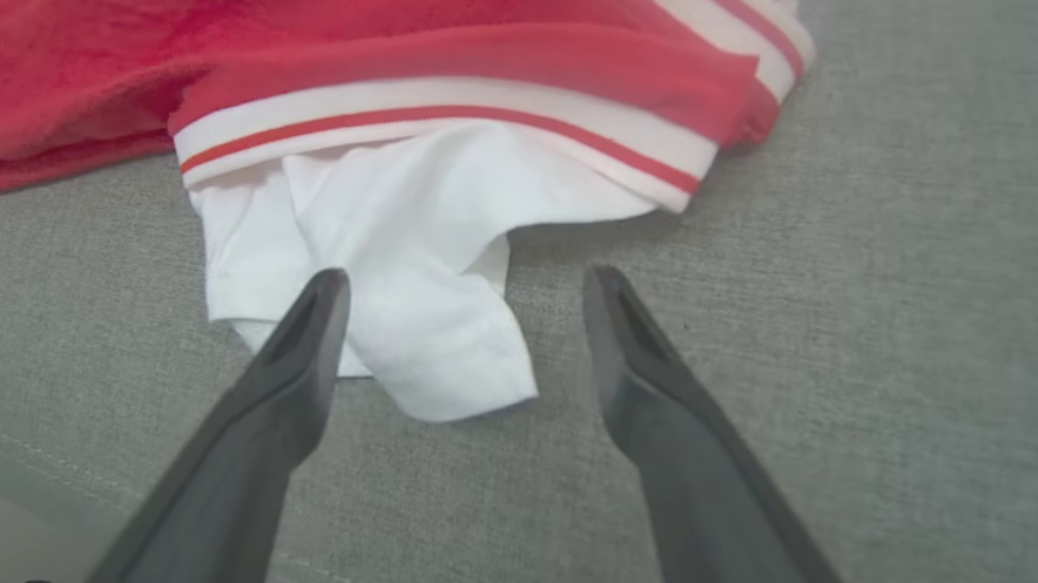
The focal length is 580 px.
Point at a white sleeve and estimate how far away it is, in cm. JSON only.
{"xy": [378, 246], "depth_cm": 13.0}
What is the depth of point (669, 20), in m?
0.132
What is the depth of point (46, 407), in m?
0.176
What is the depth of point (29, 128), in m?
0.194
